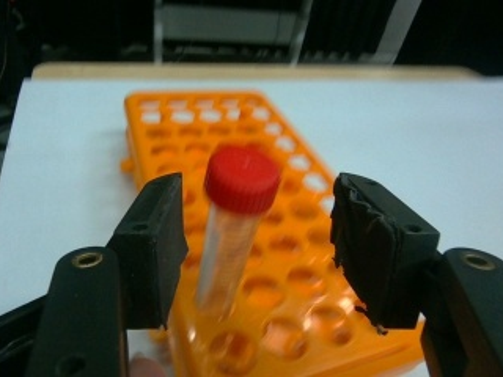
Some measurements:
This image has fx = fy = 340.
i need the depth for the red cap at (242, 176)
Looks like 9.1 centimeters.
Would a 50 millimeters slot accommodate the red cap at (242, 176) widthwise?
Yes
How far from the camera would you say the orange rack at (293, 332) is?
The depth is 14.1 centimeters.
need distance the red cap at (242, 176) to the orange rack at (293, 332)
Around 8.4 centimeters.
